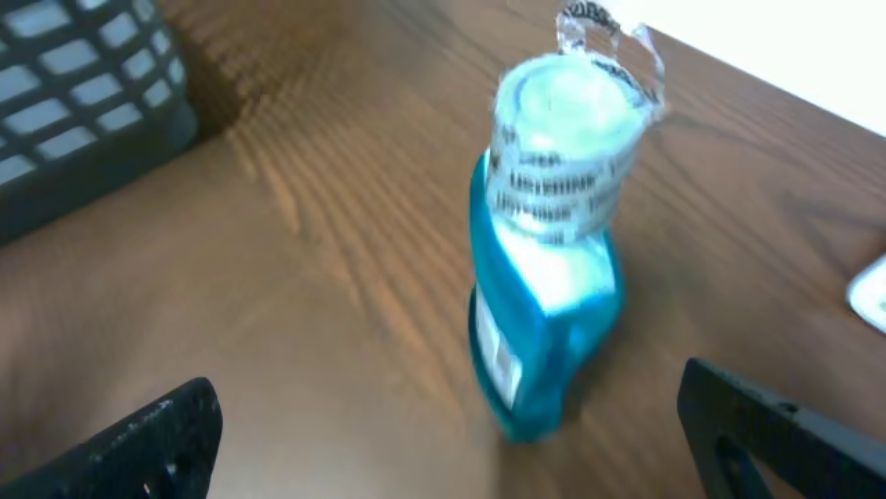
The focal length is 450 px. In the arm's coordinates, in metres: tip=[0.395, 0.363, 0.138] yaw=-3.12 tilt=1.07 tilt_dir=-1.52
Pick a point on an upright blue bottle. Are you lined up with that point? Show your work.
Upright blue bottle: at (551, 284)
Going straight down, the gripper lands: below the picture
Error right in the picture ≈ 0.031 m
Error up in the picture ≈ 0.039 m
Picture right, in the arm's axes = (cos(yaw), sin(yaw)) = (cos(-3.12), sin(-3.12)) = (-1.000, -0.022)
Picture up, in the arm's axes = (-sin(yaw), cos(yaw)) = (0.022, -1.000)
Move = error right × picture right + error up × picture up = 0.031 × (-1.000, -0.022) + 0.039 × (0.022, -1.000) = (-0.030, -0.040) m
Goal = tip + move = (0.395, 0.363) + (-0.030, -0.040) = (0.365, 0.323) m
Length of the move = √((-0.030)² + (-0.040)²) = 0.050 m
Lined up (within 0.02 m)? 0.050 ≥ 0.02, so no
